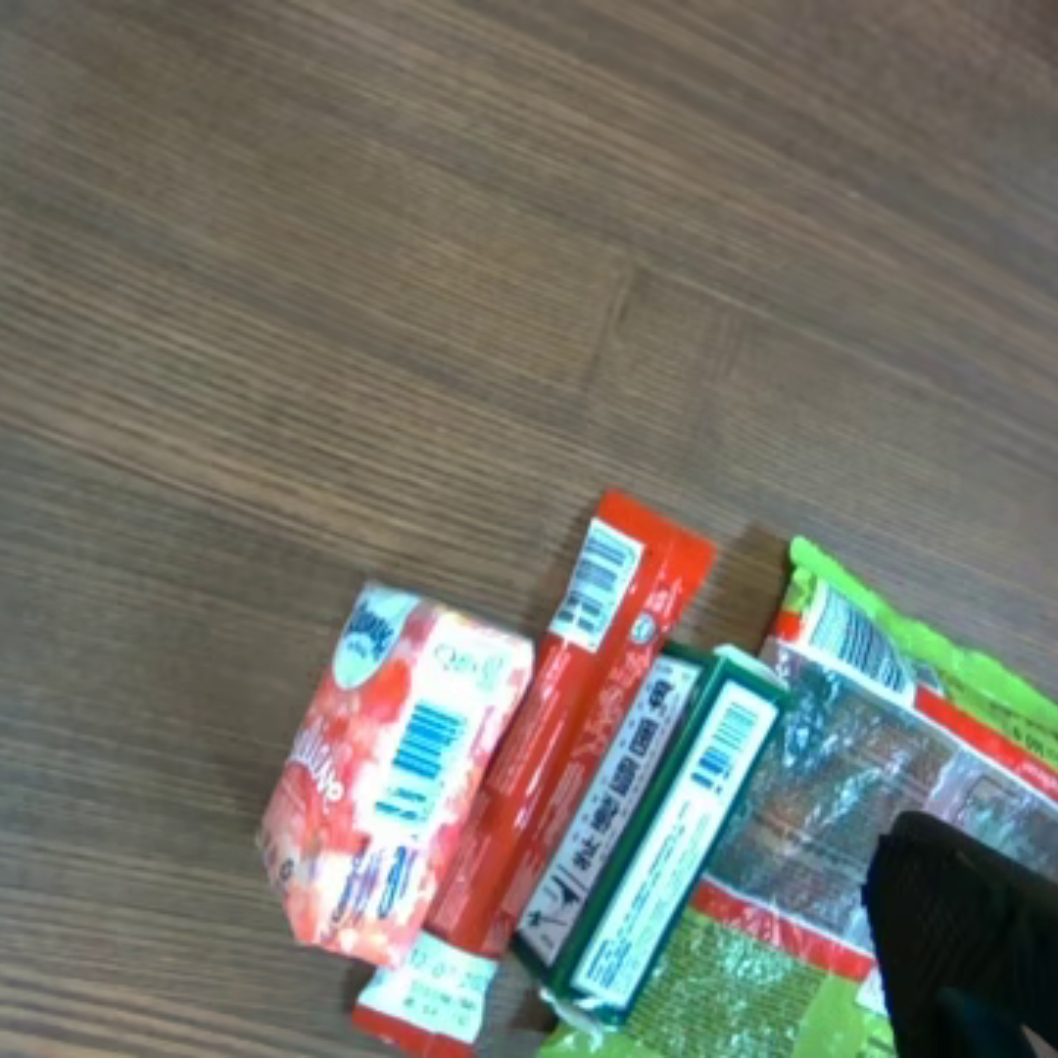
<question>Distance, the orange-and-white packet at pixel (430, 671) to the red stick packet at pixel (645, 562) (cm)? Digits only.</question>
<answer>8.8</answer>
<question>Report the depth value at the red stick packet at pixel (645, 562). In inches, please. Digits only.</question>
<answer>10.0</answer>
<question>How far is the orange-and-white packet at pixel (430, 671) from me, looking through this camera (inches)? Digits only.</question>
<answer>7.5</answer>
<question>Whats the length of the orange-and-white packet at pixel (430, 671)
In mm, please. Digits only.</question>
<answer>71</answer>
